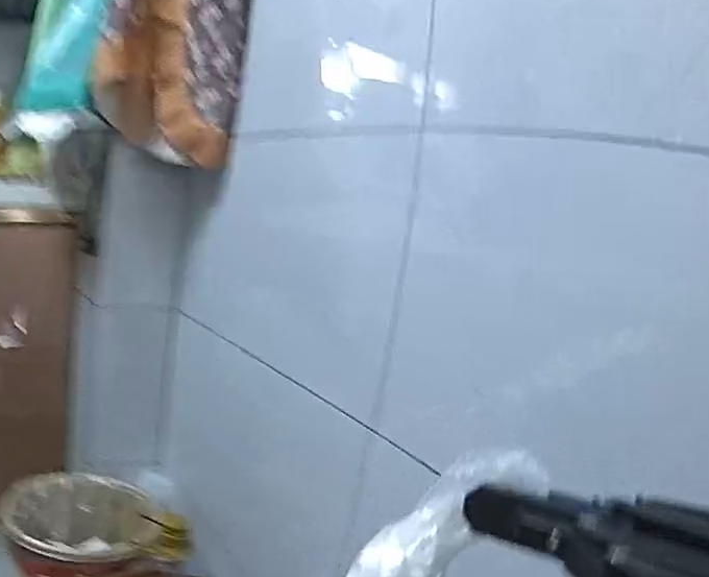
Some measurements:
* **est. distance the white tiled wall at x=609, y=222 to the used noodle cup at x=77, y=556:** 82.4 cm
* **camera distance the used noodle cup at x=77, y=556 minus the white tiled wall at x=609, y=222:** 37.7 cm
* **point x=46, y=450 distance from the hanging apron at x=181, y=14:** 90.4 cm
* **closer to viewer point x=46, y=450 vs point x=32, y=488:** point x=32, y=488
